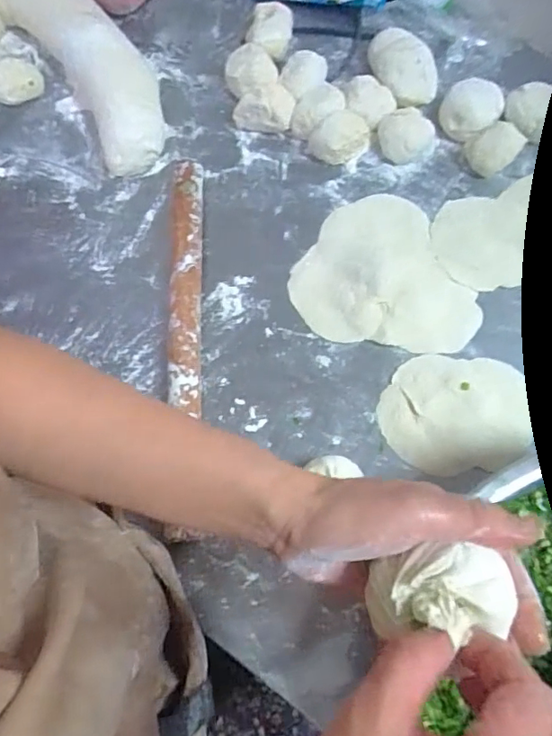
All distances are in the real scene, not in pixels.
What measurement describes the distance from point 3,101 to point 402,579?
72.9cm

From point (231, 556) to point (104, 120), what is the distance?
21.23 inches

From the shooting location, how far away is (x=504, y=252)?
0.571 metres

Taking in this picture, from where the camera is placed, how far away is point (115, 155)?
60.8cm

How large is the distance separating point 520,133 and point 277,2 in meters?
0.362

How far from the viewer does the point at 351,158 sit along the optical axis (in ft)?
2.014

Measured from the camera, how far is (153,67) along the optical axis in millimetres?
679

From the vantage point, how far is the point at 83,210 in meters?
0.610

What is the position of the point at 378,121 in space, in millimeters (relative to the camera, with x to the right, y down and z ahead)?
(120, -290, 615)

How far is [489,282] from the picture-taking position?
1.844 feet

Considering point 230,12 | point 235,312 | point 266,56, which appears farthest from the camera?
point 230,12

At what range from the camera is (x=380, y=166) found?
618mm

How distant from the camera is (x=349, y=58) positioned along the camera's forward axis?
26.29 inches

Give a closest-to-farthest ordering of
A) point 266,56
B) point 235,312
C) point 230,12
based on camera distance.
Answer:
point 235,312, point 266,56, point 230,12

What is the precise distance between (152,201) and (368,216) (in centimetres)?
25.1

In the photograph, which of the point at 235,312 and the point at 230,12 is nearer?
the point at 235,312

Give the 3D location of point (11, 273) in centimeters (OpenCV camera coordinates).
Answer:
(-30.0, -10.7, 59.1)

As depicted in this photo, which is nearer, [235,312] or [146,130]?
[235,312]

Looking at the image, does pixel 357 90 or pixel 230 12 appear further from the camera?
pixel 230 12

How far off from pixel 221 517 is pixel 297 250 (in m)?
0.387

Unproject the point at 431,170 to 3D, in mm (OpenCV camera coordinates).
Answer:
(182, -231, 611)

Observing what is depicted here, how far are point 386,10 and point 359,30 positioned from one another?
3.9cm

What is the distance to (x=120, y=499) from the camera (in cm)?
27.7
